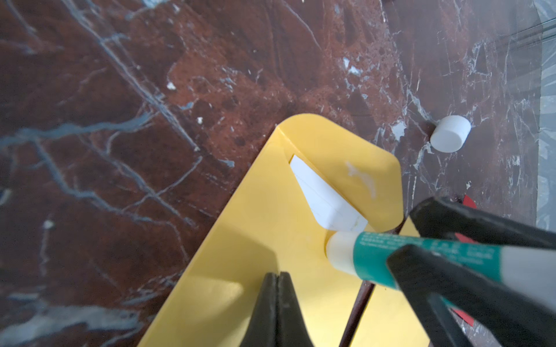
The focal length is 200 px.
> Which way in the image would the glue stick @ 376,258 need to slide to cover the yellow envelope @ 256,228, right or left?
Left
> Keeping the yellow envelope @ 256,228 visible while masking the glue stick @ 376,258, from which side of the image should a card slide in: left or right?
Right
